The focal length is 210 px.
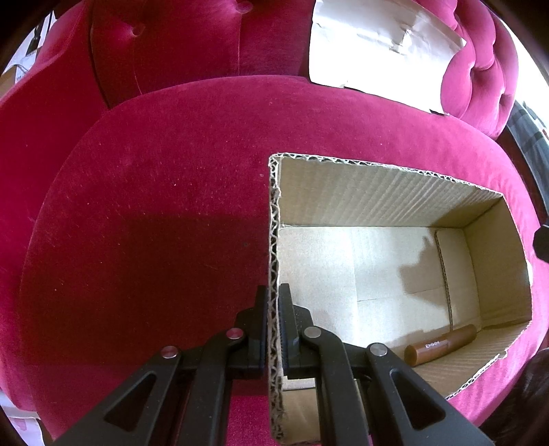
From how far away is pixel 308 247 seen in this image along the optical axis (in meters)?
0.14

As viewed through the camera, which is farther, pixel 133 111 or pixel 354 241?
pixel 133 111

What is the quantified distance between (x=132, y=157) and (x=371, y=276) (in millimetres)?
243

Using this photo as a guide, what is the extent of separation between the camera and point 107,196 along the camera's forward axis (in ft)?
0.52

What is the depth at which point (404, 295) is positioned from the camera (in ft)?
0.44

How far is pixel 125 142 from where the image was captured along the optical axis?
181 millimetres

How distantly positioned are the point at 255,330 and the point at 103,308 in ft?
0.44

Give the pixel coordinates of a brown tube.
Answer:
[440, 344]

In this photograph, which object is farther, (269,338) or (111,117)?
(111,117)

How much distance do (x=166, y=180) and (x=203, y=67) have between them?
0.23 meters

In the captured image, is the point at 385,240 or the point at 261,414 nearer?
the point at 261,414

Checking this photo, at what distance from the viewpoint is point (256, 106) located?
0.680 feet

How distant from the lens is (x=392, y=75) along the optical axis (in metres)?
0.24

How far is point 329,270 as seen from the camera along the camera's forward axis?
13.8cm

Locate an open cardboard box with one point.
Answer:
[376,192]

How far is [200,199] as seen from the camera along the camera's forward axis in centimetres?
15.7

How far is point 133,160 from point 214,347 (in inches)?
7.62

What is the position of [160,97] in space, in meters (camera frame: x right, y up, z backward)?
(-0.152, 0.191, -0.219)

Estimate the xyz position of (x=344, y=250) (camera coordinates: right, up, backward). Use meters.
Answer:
(0.052, -0.011, -0.143)
